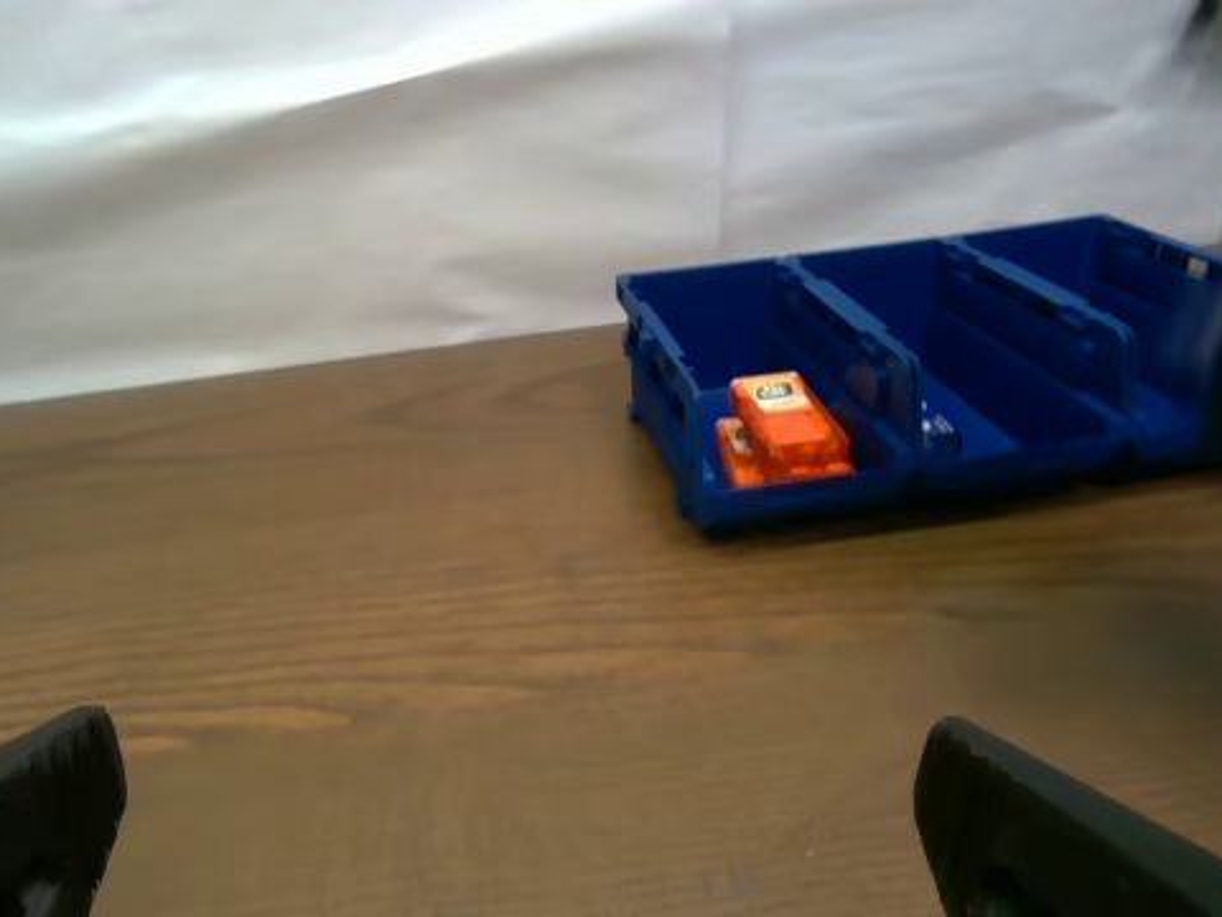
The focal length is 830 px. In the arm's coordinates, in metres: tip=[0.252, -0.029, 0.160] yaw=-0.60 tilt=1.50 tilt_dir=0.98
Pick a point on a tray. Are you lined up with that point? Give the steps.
Tray: at (902, 472)
Going straight down, the gripper lands: below the picture
Gap right in the picture ≈ 0.150 m
Gap up in the picture ≈ 0.257 m
Picture right, in the arm's axes = (cos(yaw), sin(yaw)) = (cos(-0.60), sin(-0.60)) = (0.825, -0.565)
Picture up, in the arm's axes = (-sin(yaw), cos(yaw)) = (0.565, 0.825)
Move = gap right * picture right + gap up * picture up = 0.150 * (0.825, -0.565) + 0.257 * (0.565, 0.825) = (0.269, 0.127) m
Target = tip + move = (0.252, -0.029) + (0.269, 0.127) = (0.521, 0.098) m
Distance to move = sqrt(0.269^2 + 0.127^2) = 0.297 m
Lined up (within 0.02 m)? 0.297 >= 0.02, so no
